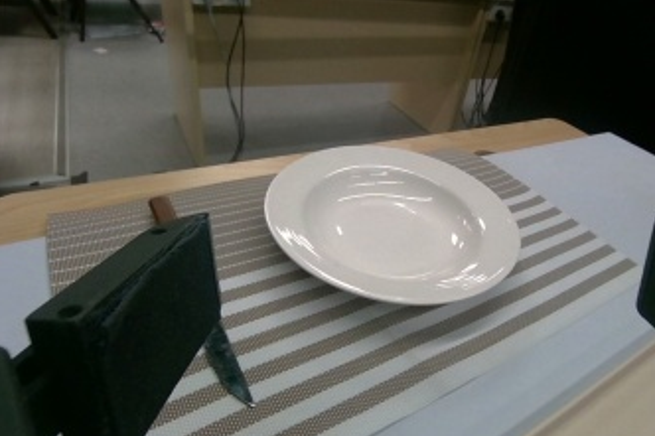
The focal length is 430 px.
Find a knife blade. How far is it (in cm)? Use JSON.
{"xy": [229, 363], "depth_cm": 25.8}
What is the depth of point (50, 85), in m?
2.086
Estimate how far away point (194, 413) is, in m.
0.234
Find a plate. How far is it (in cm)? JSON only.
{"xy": [393, 221], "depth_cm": 39.2}
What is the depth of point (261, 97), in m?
2.309
